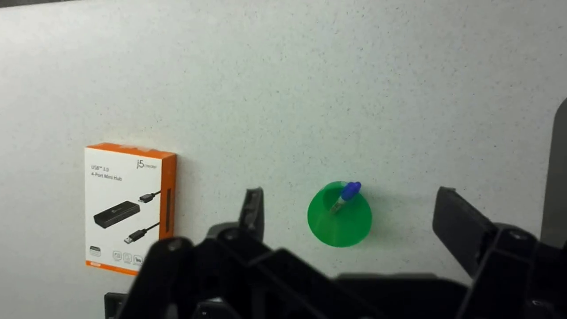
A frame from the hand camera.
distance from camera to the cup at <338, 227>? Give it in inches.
~15.5 inches
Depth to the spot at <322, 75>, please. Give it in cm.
~44.8 centimeters
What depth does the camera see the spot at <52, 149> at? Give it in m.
~0.551 meters
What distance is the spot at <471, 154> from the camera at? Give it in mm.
~434 millimeters
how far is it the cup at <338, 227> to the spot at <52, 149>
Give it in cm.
~49.5 centimeters
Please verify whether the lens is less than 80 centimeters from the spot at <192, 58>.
yes
